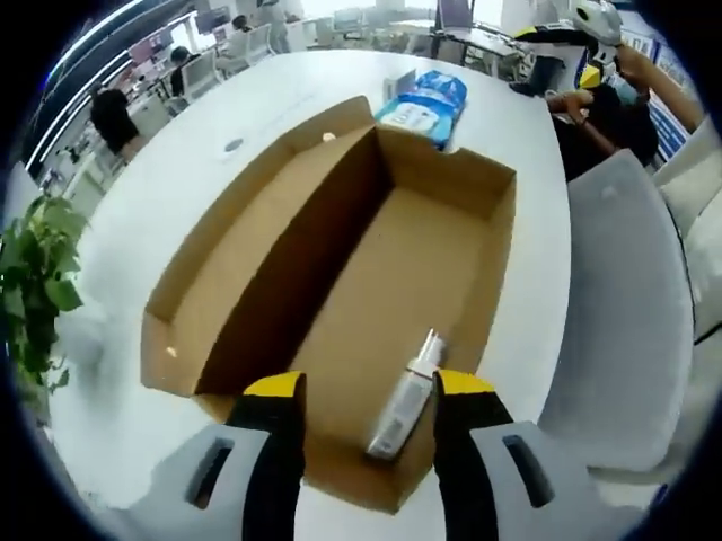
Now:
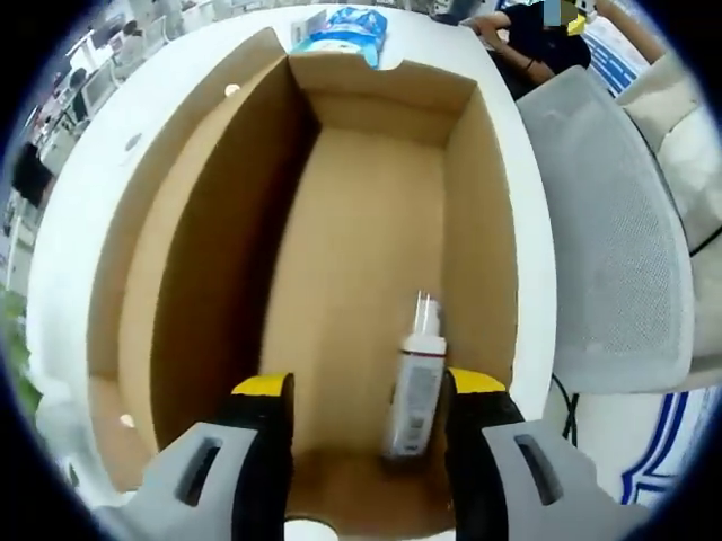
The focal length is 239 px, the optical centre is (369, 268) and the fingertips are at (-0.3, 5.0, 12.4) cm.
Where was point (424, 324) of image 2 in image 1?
[428, 354]
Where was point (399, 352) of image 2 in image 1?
[404, 368]
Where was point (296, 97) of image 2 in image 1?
[378, 157]
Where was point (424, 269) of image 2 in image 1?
[443, 315]
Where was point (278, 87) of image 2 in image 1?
[365, 149]
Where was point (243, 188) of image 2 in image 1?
[324, 224]
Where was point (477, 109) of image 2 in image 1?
[511, 196]
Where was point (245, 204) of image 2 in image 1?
[323, 235]
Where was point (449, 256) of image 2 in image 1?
[464, 309]
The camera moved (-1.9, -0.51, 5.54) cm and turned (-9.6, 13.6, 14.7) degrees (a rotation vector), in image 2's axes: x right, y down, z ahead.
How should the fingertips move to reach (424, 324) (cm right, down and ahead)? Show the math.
Same point in image 1: (428, 354)
Lens distortion: too large to triangulate
Estimated depth ~ 14.4 cm
Right of the camera ~ 3.4 cm
Down from the camera ~ 3.5 cm
From the fingertips = (right, down, depth) - fingertips = (3.4, 3.5, 14.4) - (-0.3, 5.0, 12.4) = (3.7, -1.5, 2.0) cm
Would closing now pinch that exact spot? no
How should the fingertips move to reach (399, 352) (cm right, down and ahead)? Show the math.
Same point in image 1: (404, 368)
Lens distortion: too large to triangulate
Estimated depth ~ 16.0 cm
Right of the camera ~ 2.1 cm
Down from the camera ~ 5.9 cm
From the fingertips = (right, down, depth) - fingertips = (2.1, 5.9, 16.0) - (-0.3, 5.0, 12.4) = (2.4, 0.9, 3.6) cm
Would closing now pinch that exact spot? no
